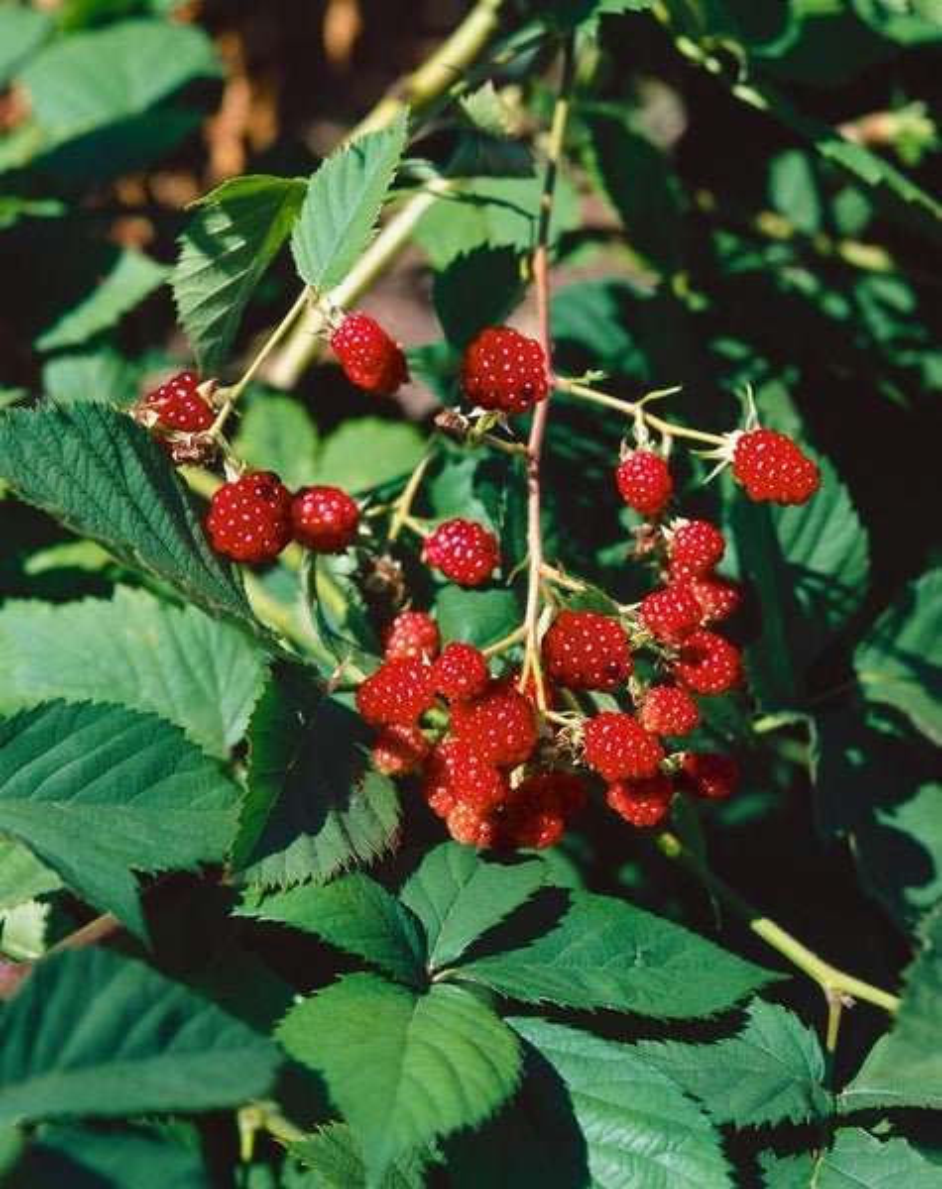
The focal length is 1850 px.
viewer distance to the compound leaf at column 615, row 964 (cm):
36.1
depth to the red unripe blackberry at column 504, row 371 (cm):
35.4
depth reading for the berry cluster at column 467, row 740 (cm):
33.4
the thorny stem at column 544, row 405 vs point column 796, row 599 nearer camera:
thorny stem at column 544, row 405
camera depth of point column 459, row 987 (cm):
35.5
